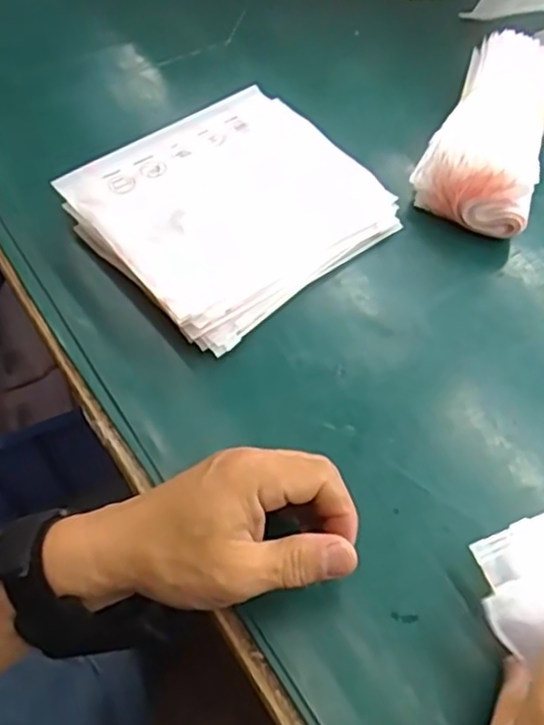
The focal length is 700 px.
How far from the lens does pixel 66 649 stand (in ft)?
1.29

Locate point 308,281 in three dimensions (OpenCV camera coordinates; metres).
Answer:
(0.027, -0.058, 0.504)

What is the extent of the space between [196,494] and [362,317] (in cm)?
20.4

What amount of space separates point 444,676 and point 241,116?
16.56 inches

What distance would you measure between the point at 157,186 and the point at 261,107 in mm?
122

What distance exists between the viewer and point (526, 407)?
0.46m

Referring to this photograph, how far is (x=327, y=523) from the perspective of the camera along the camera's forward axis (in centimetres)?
36.2

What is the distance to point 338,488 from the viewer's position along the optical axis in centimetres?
35.8

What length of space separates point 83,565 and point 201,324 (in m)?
0.17

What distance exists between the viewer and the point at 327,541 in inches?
13.87

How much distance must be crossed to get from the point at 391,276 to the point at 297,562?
0.829ft

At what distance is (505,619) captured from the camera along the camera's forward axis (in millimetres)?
361

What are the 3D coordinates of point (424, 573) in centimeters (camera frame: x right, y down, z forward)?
(8.8, 12.1, 40.6)

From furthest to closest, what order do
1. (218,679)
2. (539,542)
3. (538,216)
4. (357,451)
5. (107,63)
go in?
(218,679), (107,63), (538,216), (357,451), (539,542)

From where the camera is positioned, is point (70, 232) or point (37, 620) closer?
point (37, 620)

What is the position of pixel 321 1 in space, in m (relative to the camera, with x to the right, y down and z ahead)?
(0.049, -0.355, 0.681)

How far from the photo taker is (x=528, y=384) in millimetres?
474

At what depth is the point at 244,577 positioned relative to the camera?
13.37 inches

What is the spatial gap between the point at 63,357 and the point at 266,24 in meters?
0.42

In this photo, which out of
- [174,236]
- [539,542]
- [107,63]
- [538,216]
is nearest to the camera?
[539,542]

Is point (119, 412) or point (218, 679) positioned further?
point (218, 679)

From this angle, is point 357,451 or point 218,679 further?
point 218,679

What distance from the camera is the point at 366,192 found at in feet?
1.78
